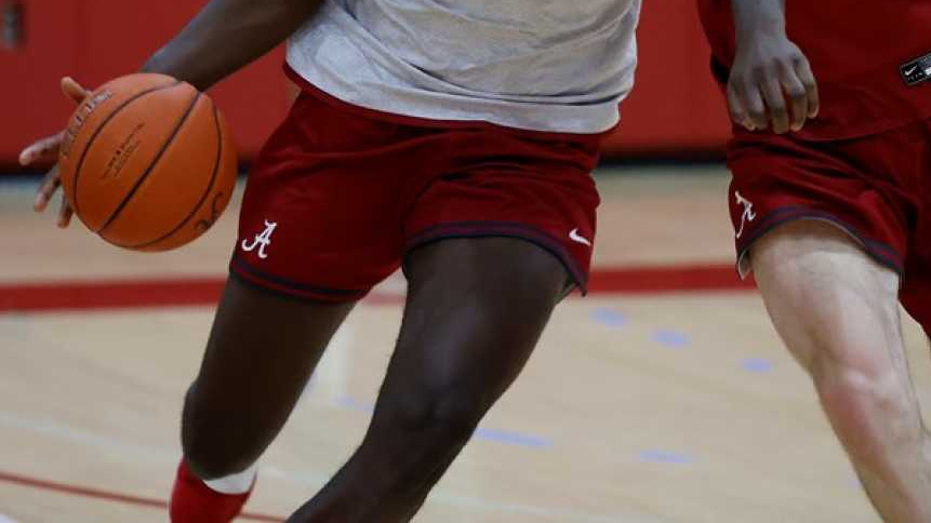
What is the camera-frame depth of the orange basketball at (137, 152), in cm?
768.4
